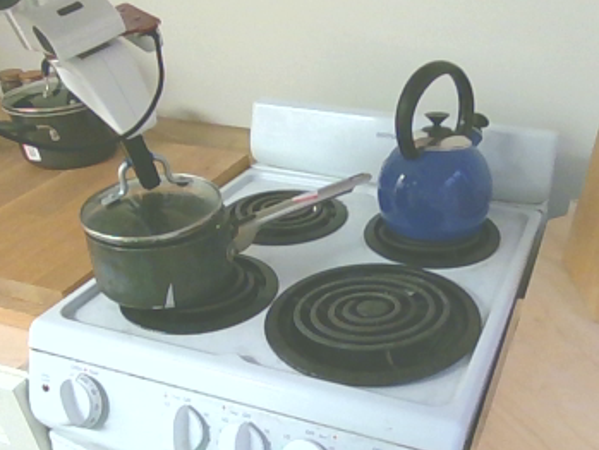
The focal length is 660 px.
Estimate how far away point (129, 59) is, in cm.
57.4
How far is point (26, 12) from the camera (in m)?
0.57
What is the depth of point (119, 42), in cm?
57.4
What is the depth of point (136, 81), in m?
0.58
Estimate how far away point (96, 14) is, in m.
0.56
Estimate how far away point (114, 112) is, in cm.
58.2
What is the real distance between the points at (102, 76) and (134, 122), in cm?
4.6
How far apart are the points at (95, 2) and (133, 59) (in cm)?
5.5
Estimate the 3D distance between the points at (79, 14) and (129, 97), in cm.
7.4
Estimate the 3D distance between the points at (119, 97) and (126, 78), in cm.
1.7
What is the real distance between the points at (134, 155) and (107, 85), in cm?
13.1
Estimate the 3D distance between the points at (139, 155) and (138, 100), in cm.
11.9
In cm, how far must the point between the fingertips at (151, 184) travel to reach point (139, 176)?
2.5
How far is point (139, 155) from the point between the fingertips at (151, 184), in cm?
4.5
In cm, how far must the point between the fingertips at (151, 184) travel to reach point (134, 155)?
4.8
